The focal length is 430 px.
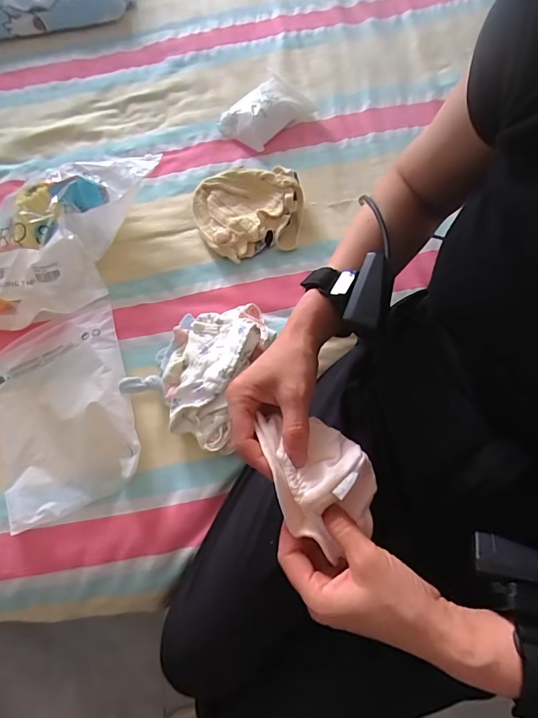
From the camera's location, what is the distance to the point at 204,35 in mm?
805

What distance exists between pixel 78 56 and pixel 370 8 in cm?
58.3

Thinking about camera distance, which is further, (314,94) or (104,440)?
(314,94)

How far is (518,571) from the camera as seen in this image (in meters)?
0.302

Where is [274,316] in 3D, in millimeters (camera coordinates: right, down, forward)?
(6, -61, 597)

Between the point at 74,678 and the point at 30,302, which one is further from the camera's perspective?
the point at 74,678

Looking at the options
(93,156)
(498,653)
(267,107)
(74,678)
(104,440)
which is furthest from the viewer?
(74,678)

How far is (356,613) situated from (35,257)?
0.562 meters

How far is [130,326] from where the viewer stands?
0.611m

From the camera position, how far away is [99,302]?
59.3 cm

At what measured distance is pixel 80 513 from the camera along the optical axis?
53.3 cm

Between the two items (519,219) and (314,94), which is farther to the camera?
(314,94)

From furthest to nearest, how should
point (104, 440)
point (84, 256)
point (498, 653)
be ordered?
point (84, 256), point (104, 440), point (498, 653)

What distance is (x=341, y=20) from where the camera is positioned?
787mm

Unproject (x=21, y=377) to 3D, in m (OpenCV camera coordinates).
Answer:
(-0.337, 0.023, 0.575)

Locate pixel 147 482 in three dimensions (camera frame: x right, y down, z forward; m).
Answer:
(-0.153, 0.153, 0.544)

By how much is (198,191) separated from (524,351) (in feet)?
1.686

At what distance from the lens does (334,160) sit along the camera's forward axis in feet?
2.223

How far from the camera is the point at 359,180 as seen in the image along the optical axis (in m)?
0.663

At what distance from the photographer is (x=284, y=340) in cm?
37.1

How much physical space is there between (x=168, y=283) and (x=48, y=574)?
1.313ft

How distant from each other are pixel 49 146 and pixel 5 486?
0.590 meters

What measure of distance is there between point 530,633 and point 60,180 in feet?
2.267
